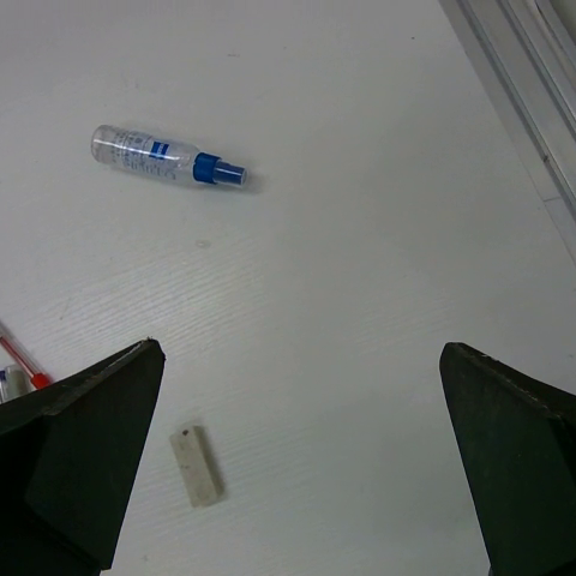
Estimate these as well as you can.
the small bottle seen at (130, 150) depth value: 37.2 cm
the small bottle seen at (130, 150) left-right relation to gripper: Left
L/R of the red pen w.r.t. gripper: Left
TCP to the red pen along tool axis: 11.5 cm
